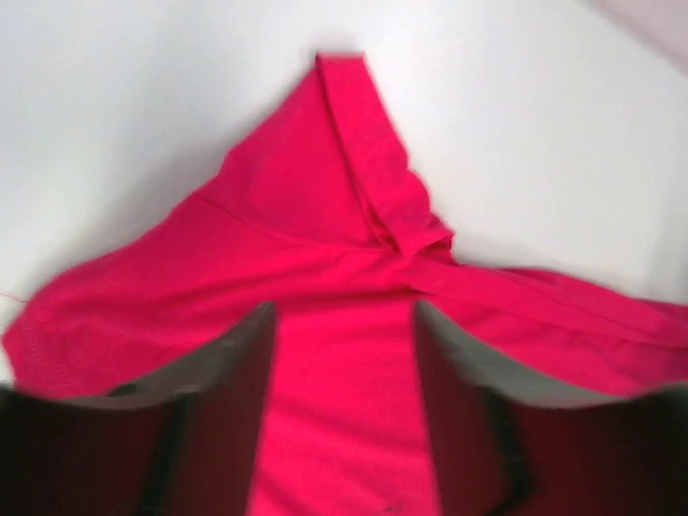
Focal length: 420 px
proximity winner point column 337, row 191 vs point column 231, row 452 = point column 231, row 452
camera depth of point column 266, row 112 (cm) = 27.2
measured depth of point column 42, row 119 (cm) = 23.0
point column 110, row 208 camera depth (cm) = 24.2
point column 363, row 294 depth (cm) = 29.3
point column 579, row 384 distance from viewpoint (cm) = 36.5
